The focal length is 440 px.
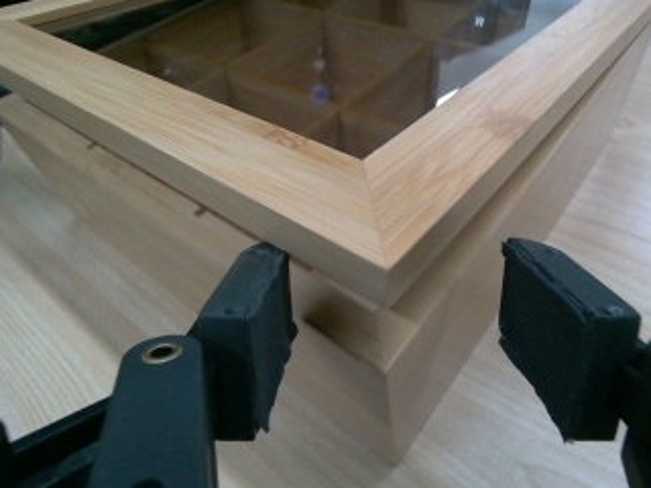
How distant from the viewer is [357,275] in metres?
0.08

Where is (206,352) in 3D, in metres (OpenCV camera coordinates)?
(-0.018, 0.017, 0.069)

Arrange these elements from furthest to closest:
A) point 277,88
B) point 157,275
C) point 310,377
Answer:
point 157,275, point 277,88, point 310,377

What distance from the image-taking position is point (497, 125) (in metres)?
0.10

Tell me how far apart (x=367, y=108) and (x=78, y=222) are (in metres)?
0.19

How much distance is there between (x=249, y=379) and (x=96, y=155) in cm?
13.6

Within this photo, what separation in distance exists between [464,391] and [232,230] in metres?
0.11

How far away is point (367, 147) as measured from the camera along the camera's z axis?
17.1 centimetres

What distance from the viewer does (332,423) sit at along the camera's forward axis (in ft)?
0.55

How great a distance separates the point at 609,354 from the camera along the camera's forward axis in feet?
0.21

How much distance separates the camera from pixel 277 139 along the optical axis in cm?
10.1

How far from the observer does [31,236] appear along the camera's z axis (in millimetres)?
266

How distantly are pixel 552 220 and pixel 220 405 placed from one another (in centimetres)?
18.0

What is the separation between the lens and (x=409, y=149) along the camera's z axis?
0.10m

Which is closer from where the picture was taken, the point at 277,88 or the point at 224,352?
the point at 224,352

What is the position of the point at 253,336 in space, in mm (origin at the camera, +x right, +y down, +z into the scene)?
(-11, 14, 68)

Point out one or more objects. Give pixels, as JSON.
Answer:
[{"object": "lid", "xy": [359, 153]}]

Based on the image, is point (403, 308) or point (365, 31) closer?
point (403, 308)
